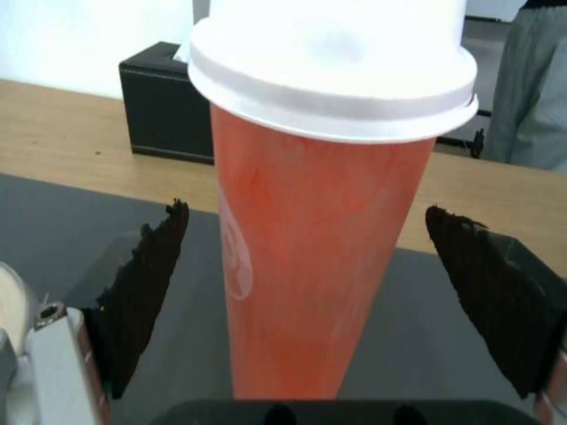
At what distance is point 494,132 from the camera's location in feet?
2.952

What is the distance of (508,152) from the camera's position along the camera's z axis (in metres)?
0.847

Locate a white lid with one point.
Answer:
[336,88]

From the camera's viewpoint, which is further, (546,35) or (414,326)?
(546,35)

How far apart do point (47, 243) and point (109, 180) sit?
0.331 feet

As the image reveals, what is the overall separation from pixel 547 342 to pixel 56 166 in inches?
19.15

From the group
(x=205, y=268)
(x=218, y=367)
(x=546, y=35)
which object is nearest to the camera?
(x=218, y=367)

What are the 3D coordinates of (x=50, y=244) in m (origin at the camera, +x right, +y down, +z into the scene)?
(-0.236, 0.025, 0.286)

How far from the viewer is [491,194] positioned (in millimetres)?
421

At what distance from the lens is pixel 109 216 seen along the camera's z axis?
0.323m

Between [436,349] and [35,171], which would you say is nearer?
[436,349]

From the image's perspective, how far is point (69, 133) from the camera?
17.22 inches

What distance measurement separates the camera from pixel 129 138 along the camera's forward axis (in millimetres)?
453

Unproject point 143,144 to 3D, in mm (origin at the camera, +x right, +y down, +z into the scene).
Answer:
(-206, -73, 418)

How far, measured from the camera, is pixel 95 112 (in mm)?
495

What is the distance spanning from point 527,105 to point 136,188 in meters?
0.986

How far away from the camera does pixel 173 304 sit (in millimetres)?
255

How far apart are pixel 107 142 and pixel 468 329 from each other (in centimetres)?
49.9
